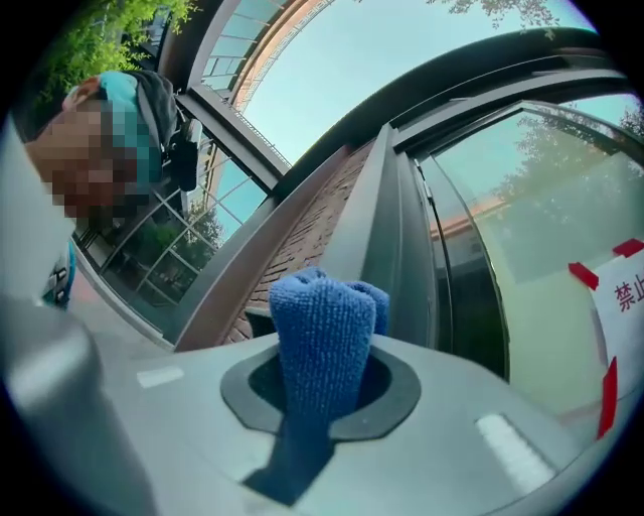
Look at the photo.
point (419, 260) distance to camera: 12.4 in
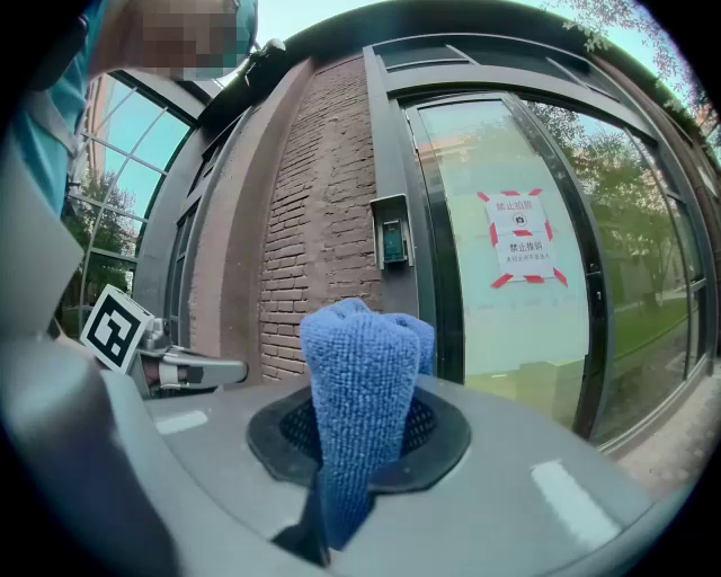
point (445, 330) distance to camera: 25.9 in
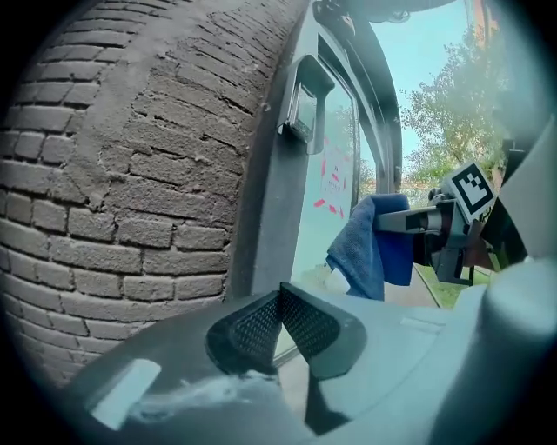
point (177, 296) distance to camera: 9.4 in
